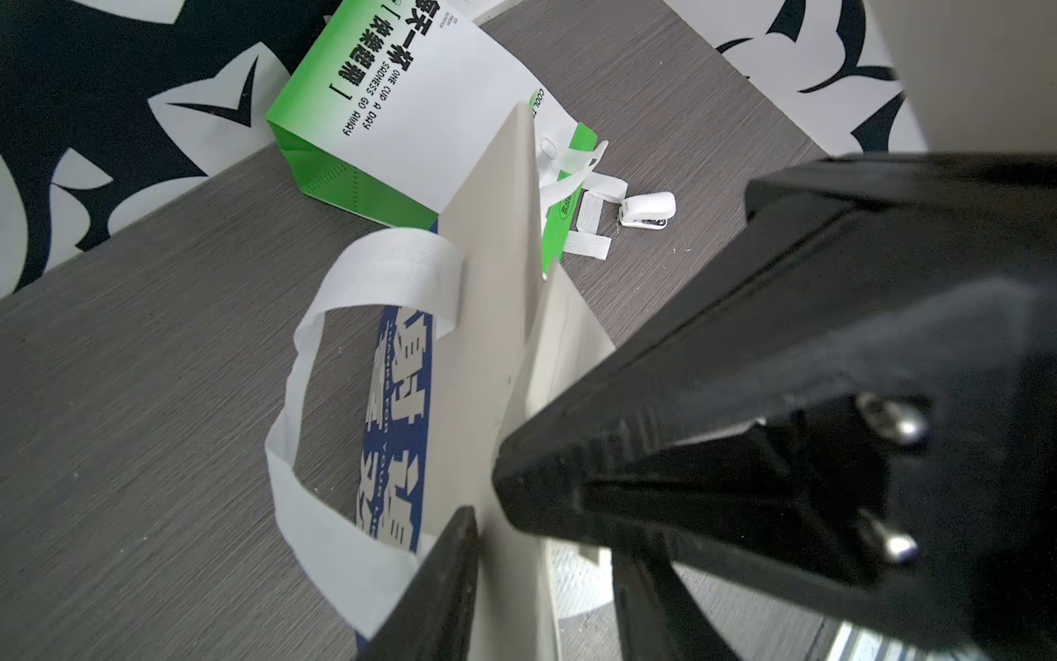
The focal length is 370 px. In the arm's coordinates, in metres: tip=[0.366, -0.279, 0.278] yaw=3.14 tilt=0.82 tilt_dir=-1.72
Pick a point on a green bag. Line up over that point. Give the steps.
Green bag: at (399, 113)
Where the gripper would land: (539, 526)
Gap right in the image: about -0.097 m
Gap up in the image: about 0.282 m
Image right, in the arm's axes = (cos(yaw), sin(yaw)) = (cos(3.14), sin(3.14)) = (-1.000, 0.002)
Image up, in the arm's axes = (-sin(yaw), cos(yaw)) = (-0.002, -1.000)
Move = gap right * image right + gap up * image up = -0.097 * (-1.000, 0.002) + 0.282 * (-0.002, -1.000) = (0.096, -0.282) m
New position = tip + move = (0.366, -0.279) + (0.096, -0.282) = (0.462, -0.561) m
Length of the move = sqrt(0.096^2 + (-0.282)^2) = 0.298 m
Lined up before moving (within 0.02 m)? 0.298 >= 0.02, so no
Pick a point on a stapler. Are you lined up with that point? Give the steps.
Stapler: at (648, 211)
Where the gripper would land: (539, 526)
Gap right in the image: about 0.157 m
Gap up in the image: about 0.256 m
Image right, in the arm's axes = (cos(yaw), sin(yaw)) = (cos(3.14), sin(3.14)) = (-1.000, 0.002)
Image up, in the arm's axes = (-sin(yaw), cos(yaw)) = (-0.002, -1.000)
Move = gap right * image right + gap up * image up = 0.157 * (-1.000, 0.002) + 0.256 * (-0.002, -1.000) = (-0.158, -0.256) m
New position = tip + move = (0.366, -0.279) + (-0.158, -0.256) = (0.208, -0.535) m
Length of the move = sqrt((-0.158)^2 + (-0.256)^2) = 0.301 m
Lined up (within 0.02 m)? 0.301 >= 0.02, so no
